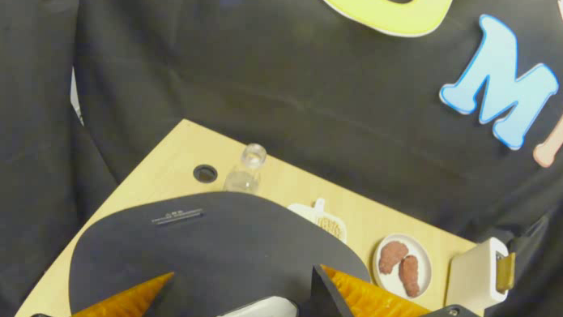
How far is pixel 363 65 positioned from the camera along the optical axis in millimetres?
539

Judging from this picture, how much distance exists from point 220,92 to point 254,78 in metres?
0.103

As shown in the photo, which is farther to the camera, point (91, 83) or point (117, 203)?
point (91, 83)

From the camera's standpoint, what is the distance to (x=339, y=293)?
0.385 ft

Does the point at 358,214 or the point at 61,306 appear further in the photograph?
the point at 358,214

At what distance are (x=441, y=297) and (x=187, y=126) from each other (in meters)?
0.957

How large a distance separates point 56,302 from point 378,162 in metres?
0.849

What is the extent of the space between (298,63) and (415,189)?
55.3 centimetres

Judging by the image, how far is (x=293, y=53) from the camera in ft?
1.788

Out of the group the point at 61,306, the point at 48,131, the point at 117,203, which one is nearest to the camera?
the point at 61,306

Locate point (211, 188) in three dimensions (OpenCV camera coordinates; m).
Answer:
(-0.165, 0.080, 0.588)

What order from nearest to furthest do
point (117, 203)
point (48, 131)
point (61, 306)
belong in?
point (61, 306), point (117, 203), point (48, 131)

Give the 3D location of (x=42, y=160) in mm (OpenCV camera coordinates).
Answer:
(-725, 5, 542)

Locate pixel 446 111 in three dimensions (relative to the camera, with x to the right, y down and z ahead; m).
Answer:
(0.435, -0.138, 0.567)

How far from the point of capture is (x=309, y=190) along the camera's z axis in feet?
2.264

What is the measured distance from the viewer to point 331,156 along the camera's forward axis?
711 millimetres

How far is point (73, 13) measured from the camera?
0.411 metres

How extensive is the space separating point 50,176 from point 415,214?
49.54 inches

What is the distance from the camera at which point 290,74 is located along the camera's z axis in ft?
1.904

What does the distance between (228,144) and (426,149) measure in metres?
0.564

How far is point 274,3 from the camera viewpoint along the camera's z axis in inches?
18.54

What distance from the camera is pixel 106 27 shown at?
1.611ft

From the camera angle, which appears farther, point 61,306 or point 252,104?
point 252,104
